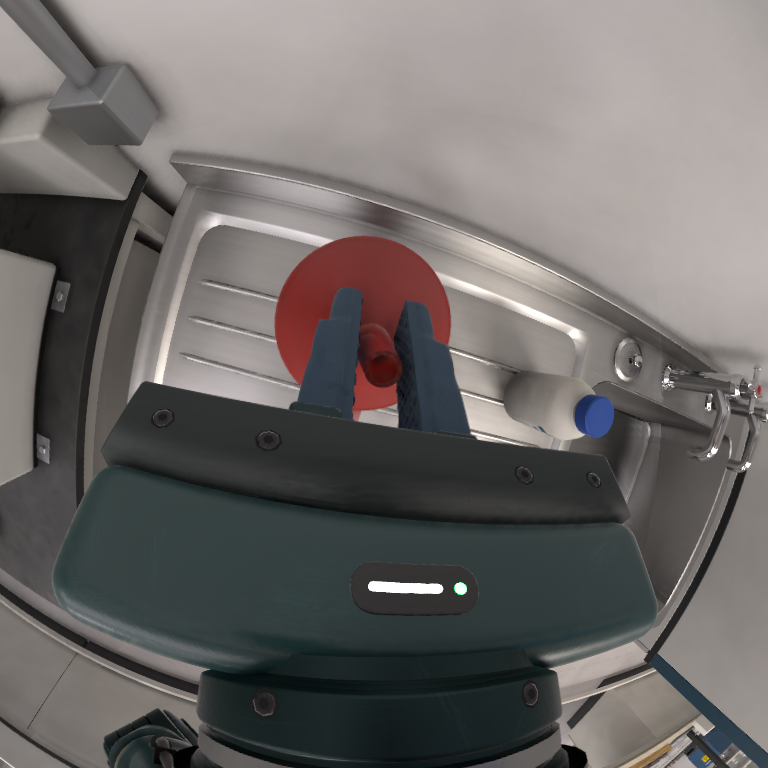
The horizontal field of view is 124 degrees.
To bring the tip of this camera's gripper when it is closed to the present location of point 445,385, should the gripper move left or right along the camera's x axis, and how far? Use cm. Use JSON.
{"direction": "right", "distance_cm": 2.1}

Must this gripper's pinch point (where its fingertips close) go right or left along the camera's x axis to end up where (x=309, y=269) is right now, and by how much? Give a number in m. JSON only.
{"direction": "left", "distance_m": 0.042}

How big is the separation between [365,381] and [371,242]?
86 mm

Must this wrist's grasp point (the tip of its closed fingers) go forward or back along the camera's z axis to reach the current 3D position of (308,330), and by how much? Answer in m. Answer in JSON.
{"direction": "forward", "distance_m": 0.037}

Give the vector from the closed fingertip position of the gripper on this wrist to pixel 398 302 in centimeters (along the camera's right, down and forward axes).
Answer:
(1.0, -1.2, 2.6)

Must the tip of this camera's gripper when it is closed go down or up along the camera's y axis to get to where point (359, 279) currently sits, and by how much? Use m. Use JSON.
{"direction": "up", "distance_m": 0.025}

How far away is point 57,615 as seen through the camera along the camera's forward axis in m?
1.17

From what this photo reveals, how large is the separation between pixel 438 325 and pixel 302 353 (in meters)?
0.08

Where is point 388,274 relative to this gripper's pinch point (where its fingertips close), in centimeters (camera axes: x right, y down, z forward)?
(0.5, -3.0, 3.6)

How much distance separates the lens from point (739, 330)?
10.85 inches

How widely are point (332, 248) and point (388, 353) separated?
123 mm

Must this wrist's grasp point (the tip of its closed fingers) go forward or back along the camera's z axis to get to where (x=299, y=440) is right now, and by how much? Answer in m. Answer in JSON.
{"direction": "back", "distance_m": 0.089}

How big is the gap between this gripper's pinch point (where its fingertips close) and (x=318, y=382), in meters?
0.07

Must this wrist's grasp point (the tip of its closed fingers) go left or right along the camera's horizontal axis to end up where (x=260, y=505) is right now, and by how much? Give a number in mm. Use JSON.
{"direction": "left", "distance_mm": 17}

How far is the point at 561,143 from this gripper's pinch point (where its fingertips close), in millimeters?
168

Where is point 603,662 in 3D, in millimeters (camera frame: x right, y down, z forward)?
(1739, 2207, 1803)

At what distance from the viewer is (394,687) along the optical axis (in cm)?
2.9

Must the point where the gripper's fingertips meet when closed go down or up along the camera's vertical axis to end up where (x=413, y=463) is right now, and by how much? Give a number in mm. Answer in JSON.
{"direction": "down", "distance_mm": 44}

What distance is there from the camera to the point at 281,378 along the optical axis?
393mm

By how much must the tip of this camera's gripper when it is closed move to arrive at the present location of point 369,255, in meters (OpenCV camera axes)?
(-0.006, -0.044, 0.045)
